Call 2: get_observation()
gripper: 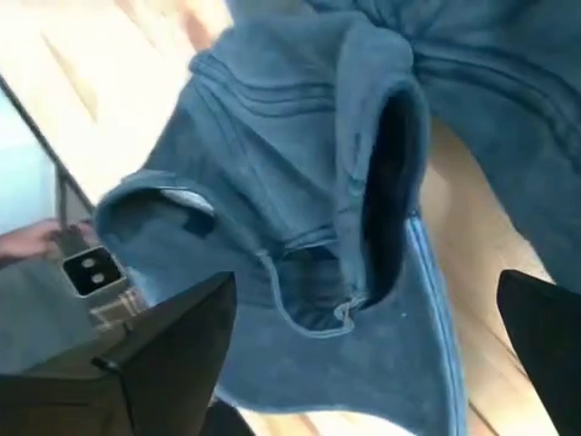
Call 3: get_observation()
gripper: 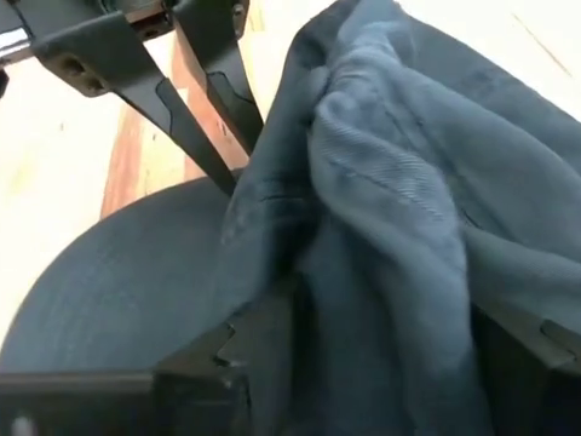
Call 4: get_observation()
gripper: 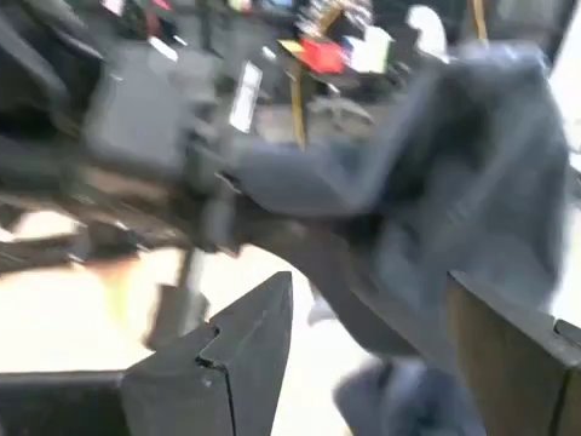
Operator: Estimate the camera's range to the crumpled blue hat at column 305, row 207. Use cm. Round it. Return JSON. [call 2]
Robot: {"estimate_cm": 18}
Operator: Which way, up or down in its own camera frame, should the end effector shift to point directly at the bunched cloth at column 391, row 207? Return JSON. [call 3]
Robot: {"estimate": "up"}
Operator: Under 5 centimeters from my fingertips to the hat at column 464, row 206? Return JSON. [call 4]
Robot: {"estimate": false}
